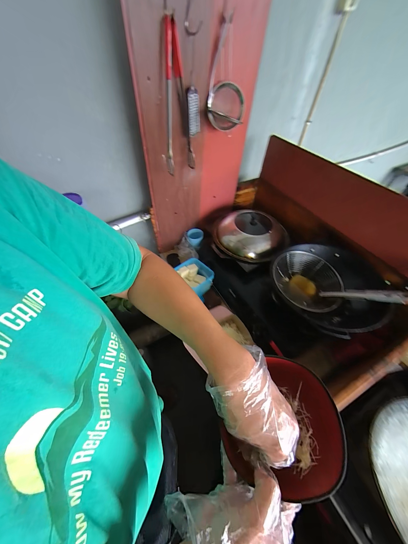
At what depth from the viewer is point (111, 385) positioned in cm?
25.3

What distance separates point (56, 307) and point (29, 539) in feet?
0.554

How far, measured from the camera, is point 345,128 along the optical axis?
125.3 centimetres

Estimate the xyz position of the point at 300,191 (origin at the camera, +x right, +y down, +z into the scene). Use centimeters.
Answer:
(39.5, -33.1, 80.8)

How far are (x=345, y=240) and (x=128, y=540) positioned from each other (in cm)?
90.8

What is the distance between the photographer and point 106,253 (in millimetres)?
273

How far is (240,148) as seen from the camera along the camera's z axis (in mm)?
722

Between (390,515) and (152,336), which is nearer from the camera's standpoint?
(390,515)

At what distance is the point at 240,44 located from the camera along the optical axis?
544 millimetres

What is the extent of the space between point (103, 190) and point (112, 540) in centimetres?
99.6

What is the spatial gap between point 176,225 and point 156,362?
36.81 inches

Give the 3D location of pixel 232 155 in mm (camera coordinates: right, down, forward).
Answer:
(107, -436, 735)

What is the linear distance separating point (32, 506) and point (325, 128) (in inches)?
65.39

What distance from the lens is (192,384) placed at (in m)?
1.311

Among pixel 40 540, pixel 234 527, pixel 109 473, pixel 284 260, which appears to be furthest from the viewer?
pixel 284 260

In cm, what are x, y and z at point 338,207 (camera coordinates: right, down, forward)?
(50.4, -24.0, 73.6)

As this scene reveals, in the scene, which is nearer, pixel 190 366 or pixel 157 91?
pixel 157 91

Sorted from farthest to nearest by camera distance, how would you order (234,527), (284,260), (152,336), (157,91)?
(152,336)
(284,260)
(157,91)
(234,527)

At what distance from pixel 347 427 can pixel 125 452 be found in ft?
1.992

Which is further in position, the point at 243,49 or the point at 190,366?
the point at 190,366

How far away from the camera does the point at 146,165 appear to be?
0.733 m

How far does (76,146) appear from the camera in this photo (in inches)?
29.74

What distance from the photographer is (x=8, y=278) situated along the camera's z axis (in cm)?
17.3
